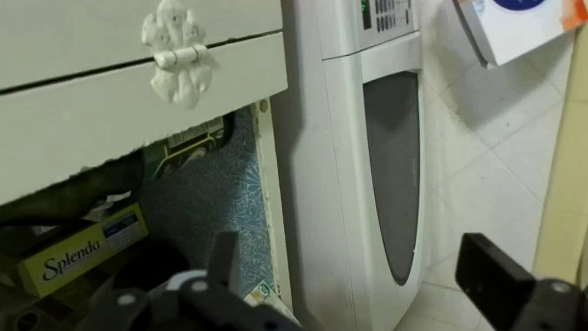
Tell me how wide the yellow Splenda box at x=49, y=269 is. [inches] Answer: roughly 1.8 in
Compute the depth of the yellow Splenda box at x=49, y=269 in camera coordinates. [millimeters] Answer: roughly 436 mm
